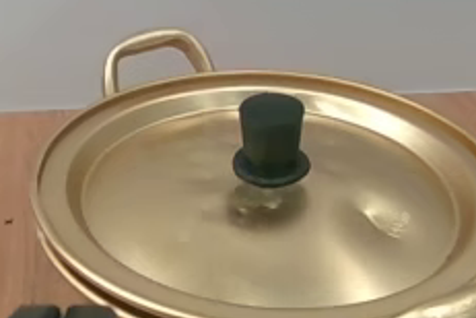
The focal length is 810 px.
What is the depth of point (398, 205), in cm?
27.7
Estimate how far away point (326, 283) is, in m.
0.242
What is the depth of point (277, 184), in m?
0.278
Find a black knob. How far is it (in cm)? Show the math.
Pixel: (270, 141)
Edges: (270, 93), (270, 186)
Size in pixels = 186 - 93 = 93 px
Actual size: about 3.2 cm
Distance from the camera = focal length * actual size / size in pixels = 810 * 3.2 / 93 = 27.9 cm
